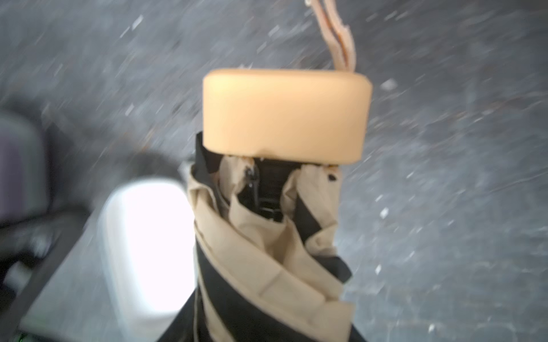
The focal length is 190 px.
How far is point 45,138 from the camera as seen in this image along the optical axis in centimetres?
23.1

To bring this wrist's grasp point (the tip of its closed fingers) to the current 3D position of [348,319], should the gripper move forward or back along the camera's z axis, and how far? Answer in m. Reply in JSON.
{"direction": "back", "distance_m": 0.032}

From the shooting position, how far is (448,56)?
0.148m

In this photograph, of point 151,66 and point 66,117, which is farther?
point 66,117

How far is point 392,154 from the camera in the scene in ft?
0.556

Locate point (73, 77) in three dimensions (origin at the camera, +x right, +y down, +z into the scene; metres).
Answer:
(-0.206, -0.095, 0.207)

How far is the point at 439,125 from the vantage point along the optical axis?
0.158 metres

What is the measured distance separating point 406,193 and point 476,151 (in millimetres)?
59

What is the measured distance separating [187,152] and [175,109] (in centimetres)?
4.2

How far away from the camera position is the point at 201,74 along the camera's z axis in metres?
0.183

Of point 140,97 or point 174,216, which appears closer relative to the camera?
point 140,97

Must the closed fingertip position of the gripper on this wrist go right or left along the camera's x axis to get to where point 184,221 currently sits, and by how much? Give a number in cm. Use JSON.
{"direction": "left", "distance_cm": 9.3}

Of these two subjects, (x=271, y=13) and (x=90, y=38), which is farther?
(x=90, y=38)

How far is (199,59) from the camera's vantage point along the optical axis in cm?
18.0

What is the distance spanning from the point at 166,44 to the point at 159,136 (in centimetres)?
8.3

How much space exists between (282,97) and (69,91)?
273 millimetres

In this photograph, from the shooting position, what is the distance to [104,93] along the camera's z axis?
0.205 meters

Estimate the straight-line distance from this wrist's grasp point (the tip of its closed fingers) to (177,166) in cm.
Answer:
15.8

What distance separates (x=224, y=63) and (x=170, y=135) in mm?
88

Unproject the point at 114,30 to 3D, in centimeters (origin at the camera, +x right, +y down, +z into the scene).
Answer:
(-14.7, -13.0, 18.8)

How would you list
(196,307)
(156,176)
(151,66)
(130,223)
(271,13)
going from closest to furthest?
(196,307) < (271,13) < (151,66) < (156,176) < (130,223)

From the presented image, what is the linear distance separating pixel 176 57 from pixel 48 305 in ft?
1.344

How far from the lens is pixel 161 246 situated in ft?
0.773

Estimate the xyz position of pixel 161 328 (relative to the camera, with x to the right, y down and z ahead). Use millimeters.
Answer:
(-33, 47, 62)

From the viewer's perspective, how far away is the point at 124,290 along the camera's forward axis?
26.4 centimetres

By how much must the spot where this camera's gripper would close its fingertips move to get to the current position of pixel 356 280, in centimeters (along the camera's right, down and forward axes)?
(9.7, 5.6, 10.6)

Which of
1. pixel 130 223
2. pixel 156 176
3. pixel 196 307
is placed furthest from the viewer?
pixel 130 223
